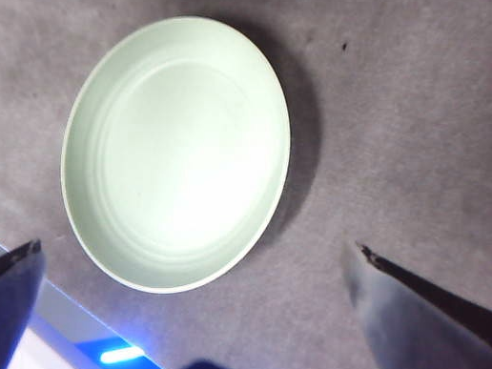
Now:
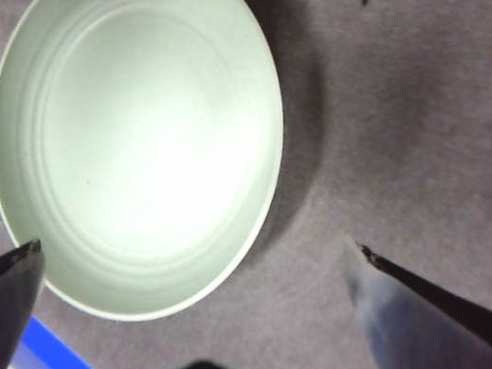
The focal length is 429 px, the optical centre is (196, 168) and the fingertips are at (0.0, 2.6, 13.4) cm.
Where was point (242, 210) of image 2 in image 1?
[262, 199]
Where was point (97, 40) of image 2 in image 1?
[148, 87]
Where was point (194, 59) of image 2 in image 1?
[221, 95]
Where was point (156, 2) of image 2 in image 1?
[193, 57]
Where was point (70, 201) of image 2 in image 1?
[124, 210]
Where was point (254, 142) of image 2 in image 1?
[268, 149]
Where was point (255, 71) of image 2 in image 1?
[268, 98]
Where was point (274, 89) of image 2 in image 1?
[282, 109]
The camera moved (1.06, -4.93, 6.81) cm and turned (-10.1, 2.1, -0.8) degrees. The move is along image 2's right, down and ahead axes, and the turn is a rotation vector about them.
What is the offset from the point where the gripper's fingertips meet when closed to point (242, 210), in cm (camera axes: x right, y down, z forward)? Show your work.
In image 1: (262, 199)
Lens distortion: small
Corrected for the turn = (262, 199) rotated by (10.1, -2.1, 0.8) degrees = (246, 124)
Shift in y = 124 - 210 = -86 px
Pixels from centre = 124 - 168 = -44 px
Depth = (focal length * move down - pixels from centre * move ahead) / shift = (429 * (-4.93) - (-44) * 6.81) / (-86) = (-2114.97 - (-299.64)) / (-86) = -1815.33 / (-86) = 21.1 cm
Right of the camera = (x - centre x) * depth / focal length = (242 - 196) * 21.1 / 429 = 2.3 cm
Down from the camera = (y - centre y) * depth / focal length = (210 - 168) * 21.1 / 429 = 2.1 cm
From the fingertips = (right, down, depth) - fingertips = (2.3, 2.1, 21.1) - (0.0, 2.6, 13.4) = (2.3, -0.5, 7.7) cm
Is that point where the fingertips would close? no
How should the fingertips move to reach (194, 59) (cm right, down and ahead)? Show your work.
In image 1: (221, 95)
Lens distortion: small
Corrected for the turn = (221, 95) rotated by (10.1, -2.1, 0.8) degrees = (208, 14)
Shift in y = 14 - 59 = -45 px
Pixels from centre = 14 - 168 = -154 px
Depth = (focal length * move down - pixels from centre * move ahead) / shift = (429 * (-4.93) - (-154) * 6.81) / (-45) = (-2114.97 - (-1048.74)) / (-45) = -1066.23 / (-45) = 23.7 cm
Right of the camera = (x - centre x) * depth / focal length = (194 - 196) * 23.7 / 429 = -0.1 cm
Down from the camera = (y - centre y) * depth / focal length = (59 - 168) * 23.7 / 429 = -6.0 cm
From the fingertips = (right, down, depth) - fingertips = (-0.1, -6.0, 23.7) - (0.0, 2.6, 13.4) = (-0.1, -8.6, 10.3) cm
Is that point where the fingertips would close? no
